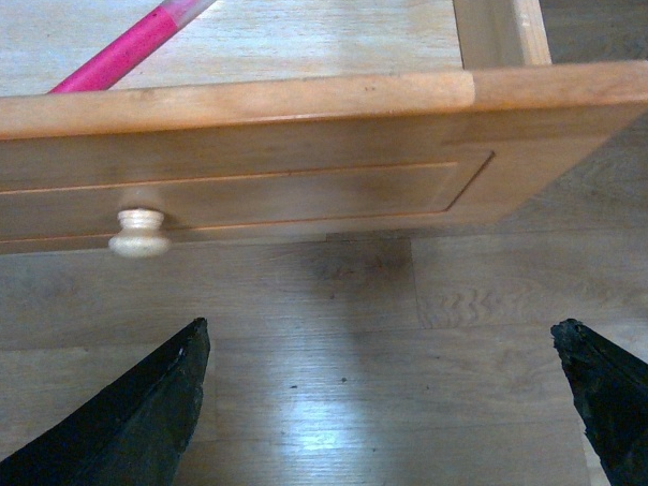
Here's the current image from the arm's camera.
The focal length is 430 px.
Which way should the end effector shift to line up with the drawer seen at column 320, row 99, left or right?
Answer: Left
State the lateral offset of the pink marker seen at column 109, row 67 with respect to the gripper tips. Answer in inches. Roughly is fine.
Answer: 5in to the left
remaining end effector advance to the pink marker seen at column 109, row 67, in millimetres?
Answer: 175mm
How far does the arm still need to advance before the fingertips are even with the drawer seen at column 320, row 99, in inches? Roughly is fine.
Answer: 2in
